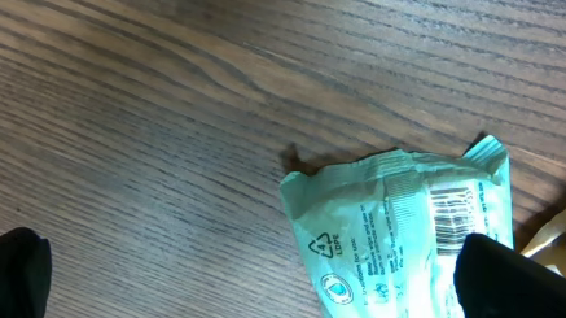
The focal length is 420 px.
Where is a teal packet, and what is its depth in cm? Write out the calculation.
Location: (386, 212)
Edges: (305, 262), (510, 231)
Size in pixels = √((510 - 305)² + (262 - 231)²) = 207 px
Real size ≈ 7.2 cm
Depth = focal length × real size / size in pixels = 420 × 7.2 / 207 = 14.6 cm
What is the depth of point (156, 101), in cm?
16.7
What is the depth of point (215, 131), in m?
0.167
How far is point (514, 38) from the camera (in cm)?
14.5
